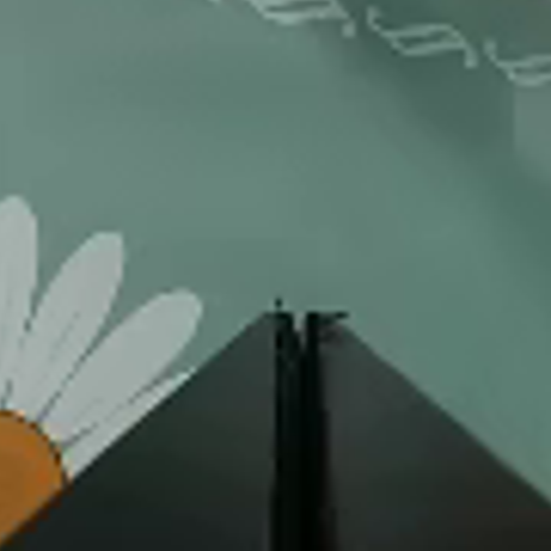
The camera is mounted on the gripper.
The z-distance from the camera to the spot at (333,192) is 32.8 centimeters.
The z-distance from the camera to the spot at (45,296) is 29.5 centimeters.
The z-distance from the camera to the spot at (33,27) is 29.3 centimeters.
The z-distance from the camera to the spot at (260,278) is 31.9 centimeters.
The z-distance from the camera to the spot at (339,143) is 32.9 centimeters.
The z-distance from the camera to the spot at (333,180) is 32.8 centimeters.
